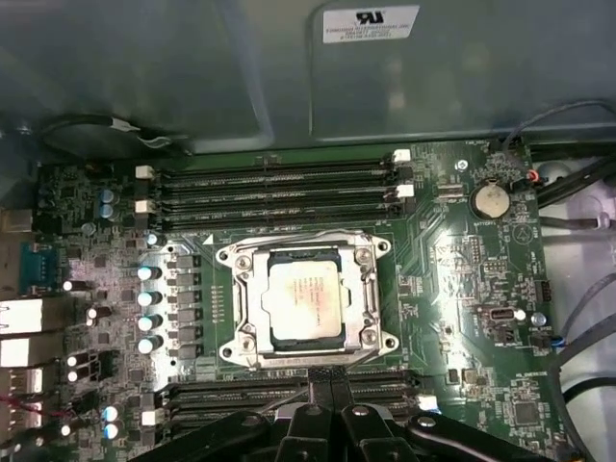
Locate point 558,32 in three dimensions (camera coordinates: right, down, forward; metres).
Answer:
(0.086, -0.069, 0.129)

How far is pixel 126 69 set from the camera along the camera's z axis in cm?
14.0

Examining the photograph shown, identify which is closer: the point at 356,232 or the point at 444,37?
the point at 444,37

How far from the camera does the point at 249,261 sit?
222 mm

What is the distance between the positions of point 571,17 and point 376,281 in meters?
0.146

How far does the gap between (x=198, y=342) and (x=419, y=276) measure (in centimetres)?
13.4

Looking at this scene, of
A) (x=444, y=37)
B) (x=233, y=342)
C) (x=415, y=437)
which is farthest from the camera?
(x=233, y=342)

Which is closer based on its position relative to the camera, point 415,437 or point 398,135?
point 415,437

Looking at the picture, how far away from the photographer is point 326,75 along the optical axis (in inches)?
6.10

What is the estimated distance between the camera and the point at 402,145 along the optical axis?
232mm

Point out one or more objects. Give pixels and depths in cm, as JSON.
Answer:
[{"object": "motherboard", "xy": [462, 290], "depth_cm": 22.3}]

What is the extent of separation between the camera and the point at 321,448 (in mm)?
88

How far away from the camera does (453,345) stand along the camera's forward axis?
0.220m

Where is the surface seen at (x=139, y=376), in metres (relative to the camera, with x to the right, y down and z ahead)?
(-0.096, 0.082, 0.218)

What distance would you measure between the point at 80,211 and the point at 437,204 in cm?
21.6

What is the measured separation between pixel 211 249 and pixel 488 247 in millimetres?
165

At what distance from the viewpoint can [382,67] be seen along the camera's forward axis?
150mm

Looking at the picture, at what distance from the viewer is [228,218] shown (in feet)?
0.748
